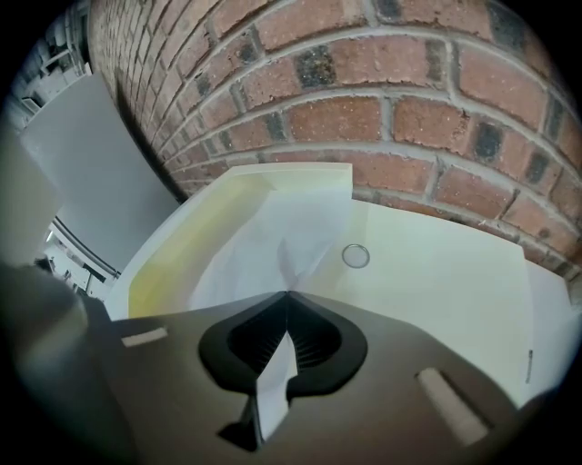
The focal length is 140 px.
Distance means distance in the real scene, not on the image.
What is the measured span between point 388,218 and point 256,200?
8.08 inches

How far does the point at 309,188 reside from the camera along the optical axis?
8.11 inches

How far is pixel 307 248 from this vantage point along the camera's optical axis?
160 millimetres

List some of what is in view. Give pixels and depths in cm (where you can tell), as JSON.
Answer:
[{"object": "cream board", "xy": [437, 281]}, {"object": "small metal ring", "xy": [356, 256]}, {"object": "tray wall", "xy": [196, 227], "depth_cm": 19.0}, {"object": "paper", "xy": [265, 243]}]

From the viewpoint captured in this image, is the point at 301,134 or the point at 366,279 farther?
the point at 301,134

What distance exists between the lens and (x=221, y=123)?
0.20m

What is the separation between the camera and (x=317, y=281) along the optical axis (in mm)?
140

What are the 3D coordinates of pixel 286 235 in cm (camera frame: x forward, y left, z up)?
(18.1, 0.4, -1.0)

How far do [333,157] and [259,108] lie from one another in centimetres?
12.2

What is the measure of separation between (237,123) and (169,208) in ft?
2.27

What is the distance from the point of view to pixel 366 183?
0.16m

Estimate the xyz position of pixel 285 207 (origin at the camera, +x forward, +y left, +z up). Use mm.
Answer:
(215, 8, 33)

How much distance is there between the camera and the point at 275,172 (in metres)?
0.21

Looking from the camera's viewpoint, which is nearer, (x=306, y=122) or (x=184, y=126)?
(x=306, y=122)

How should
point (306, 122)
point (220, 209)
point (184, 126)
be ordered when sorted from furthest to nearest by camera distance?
point (184, 126), point (220, 209), point (306, 122)

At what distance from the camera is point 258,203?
0.24 meters

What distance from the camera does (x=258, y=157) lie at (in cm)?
22.4

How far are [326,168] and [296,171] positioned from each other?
4.3cm
